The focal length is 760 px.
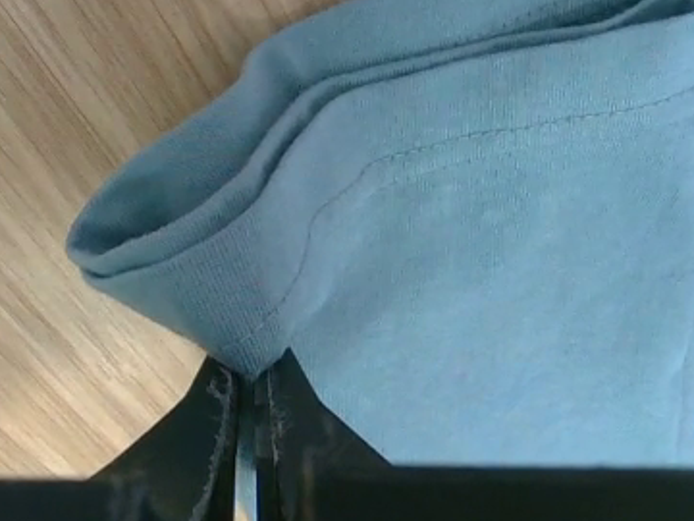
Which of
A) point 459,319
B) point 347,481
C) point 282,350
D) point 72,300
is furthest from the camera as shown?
point 459,319

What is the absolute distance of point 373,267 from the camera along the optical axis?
0.550 feet

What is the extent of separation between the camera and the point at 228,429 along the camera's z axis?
9.7 centimetres

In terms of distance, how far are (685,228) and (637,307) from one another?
0.074ft

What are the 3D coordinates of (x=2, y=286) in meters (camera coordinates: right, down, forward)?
(-0.073, 0.006, 0.154)

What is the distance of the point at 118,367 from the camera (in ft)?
0.57

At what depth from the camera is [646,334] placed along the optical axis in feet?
0.67

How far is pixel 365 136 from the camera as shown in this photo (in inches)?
5.93

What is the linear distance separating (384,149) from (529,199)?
0.122 feet

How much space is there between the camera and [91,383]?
0.567 feet

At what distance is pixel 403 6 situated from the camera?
143 millimetres

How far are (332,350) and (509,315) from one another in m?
0.04

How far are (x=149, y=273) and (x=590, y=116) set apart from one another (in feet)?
0.32

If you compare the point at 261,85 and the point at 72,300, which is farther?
the point at 72,300

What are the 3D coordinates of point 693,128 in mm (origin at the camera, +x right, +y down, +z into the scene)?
(77, -29, 176)

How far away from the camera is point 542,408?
0.679 feet

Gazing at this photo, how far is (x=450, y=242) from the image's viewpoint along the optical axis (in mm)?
170

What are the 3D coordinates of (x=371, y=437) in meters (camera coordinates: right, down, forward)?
(0.006, 0.045, 0.195)

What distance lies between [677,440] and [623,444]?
0.067 feet

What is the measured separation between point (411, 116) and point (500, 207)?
1.25 inches

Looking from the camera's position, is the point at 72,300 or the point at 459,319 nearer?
the point at 72,300

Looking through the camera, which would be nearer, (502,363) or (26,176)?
(26,176)

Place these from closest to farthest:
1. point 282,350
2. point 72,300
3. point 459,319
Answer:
point 282,350 → point 72,300 → point 459,319
